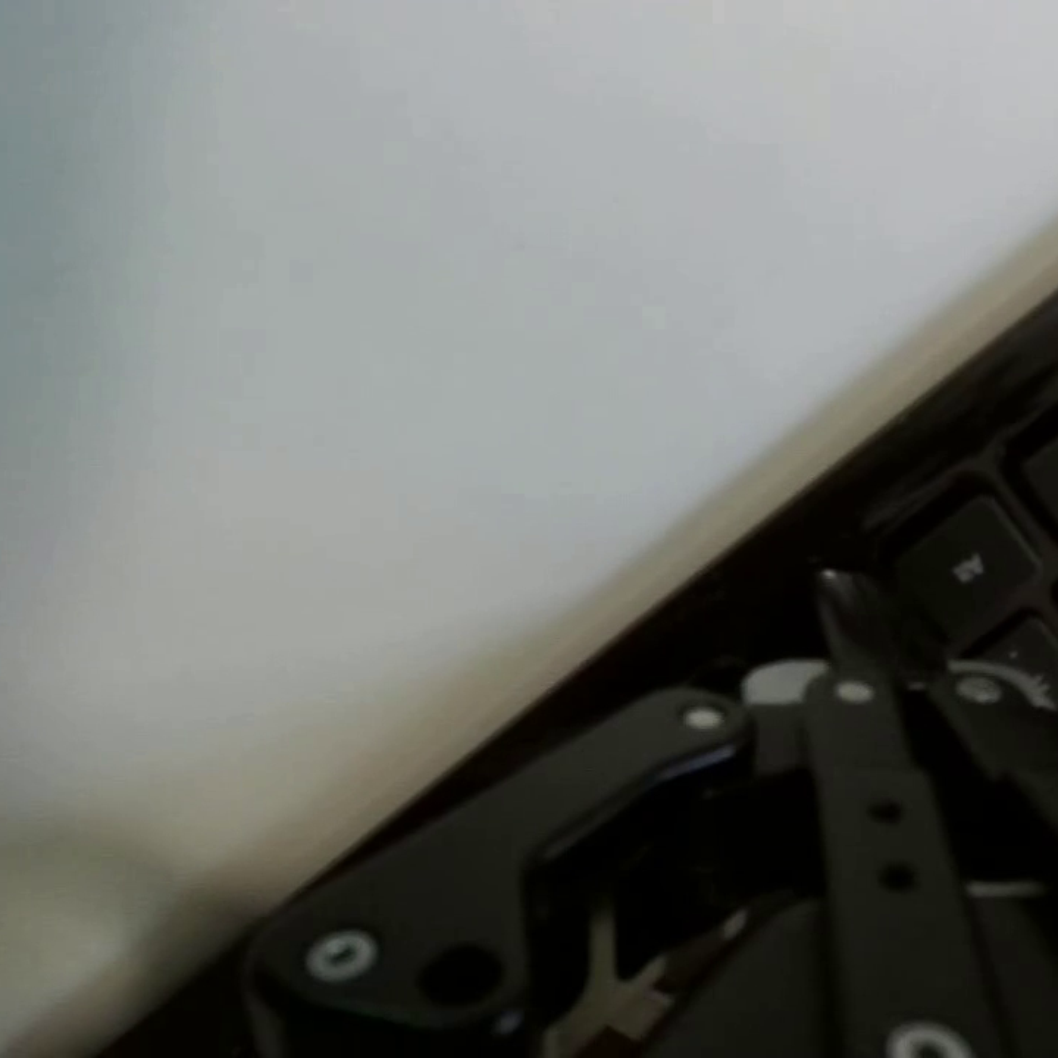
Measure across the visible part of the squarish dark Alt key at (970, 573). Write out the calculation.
Physical size ≈ 1.6 cm
Edge pixels: (933, 530), (995, 603)
Size in pixels = √((995 - 933)² + (603 - 530)²) = 96 px
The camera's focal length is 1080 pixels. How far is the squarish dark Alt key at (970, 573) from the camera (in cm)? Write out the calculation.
Distance = focal length · physical size / size in pixels = 1080 · 1.6 / 96 = 18.0 cm
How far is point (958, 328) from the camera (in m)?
0.17
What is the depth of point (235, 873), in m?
0.18
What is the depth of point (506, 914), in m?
0.09
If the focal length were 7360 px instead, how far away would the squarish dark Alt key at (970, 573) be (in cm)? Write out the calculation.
Distance = focal length · physical size / size in pixels = 7360 · 1.6 / 96 = 122.7 cm
